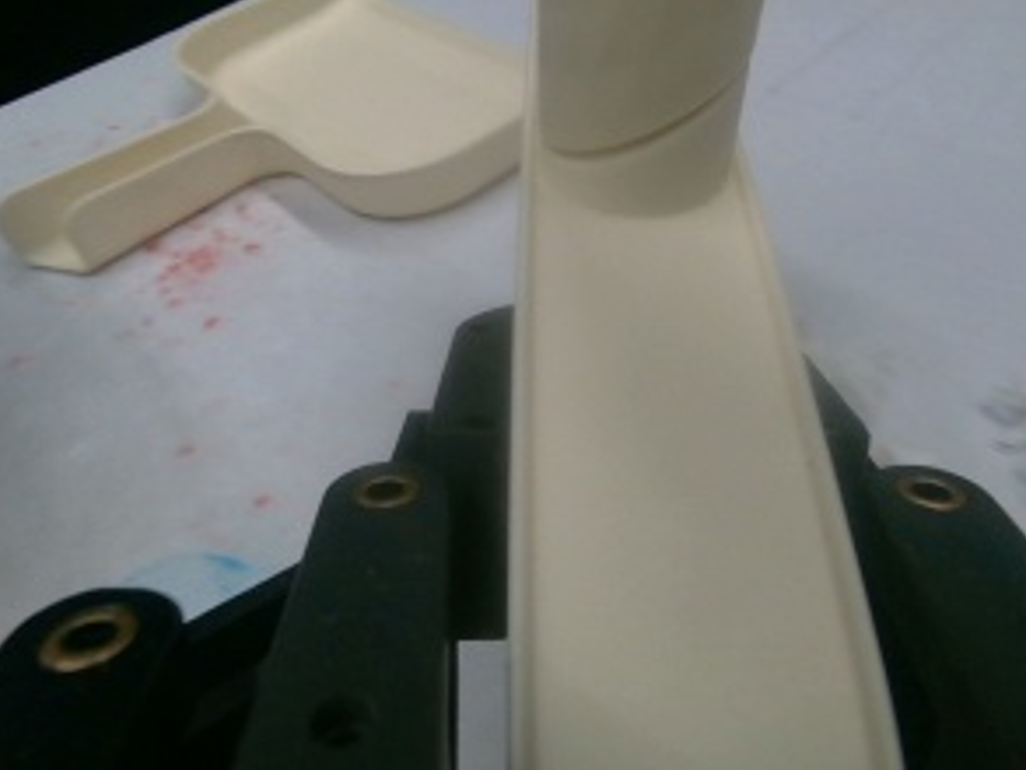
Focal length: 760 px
Q1. Suppose the image were accidentally flipped top-to-bottom. On which side of centre would the handle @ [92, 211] then be, right or left?
A1. left

Q2. Using only one horizontal arrow key, which one, left or right, walks a crosshair from the cream plastic dustpan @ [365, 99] onto the handle?
A2. left

